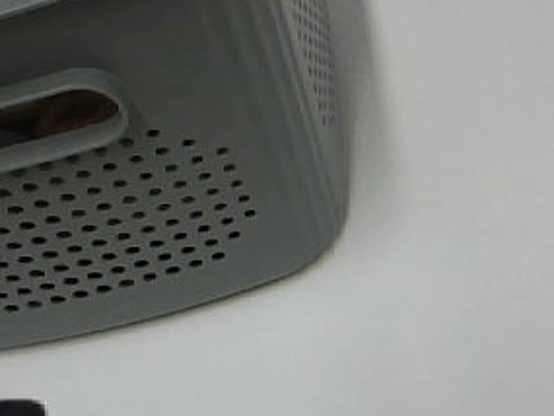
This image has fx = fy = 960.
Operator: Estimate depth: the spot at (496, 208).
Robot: 45.3cm, roughly.
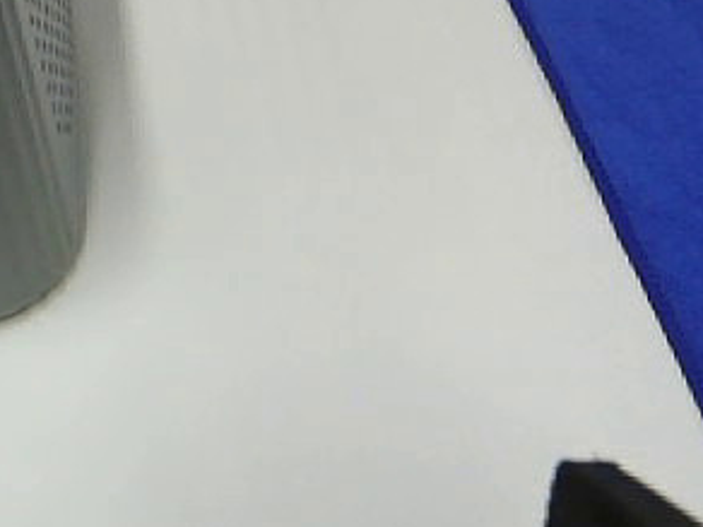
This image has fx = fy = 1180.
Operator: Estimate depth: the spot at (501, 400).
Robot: 42.2cm, roughly.
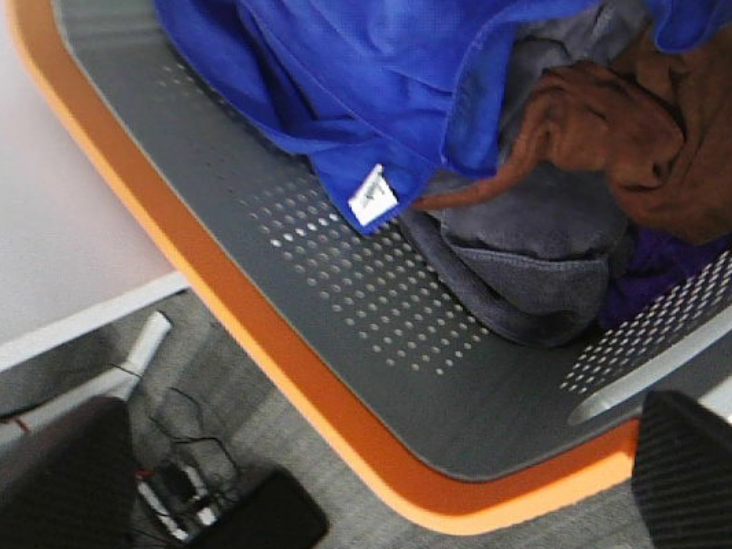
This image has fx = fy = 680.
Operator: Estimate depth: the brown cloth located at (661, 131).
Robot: 33.2cm, roughly.
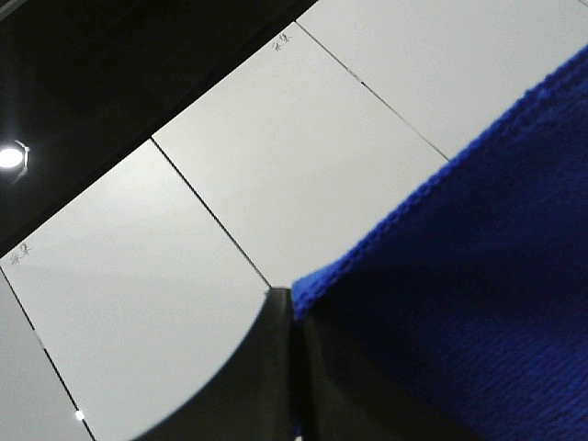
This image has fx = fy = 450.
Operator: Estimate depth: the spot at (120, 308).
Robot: 79.9cm, roughly.
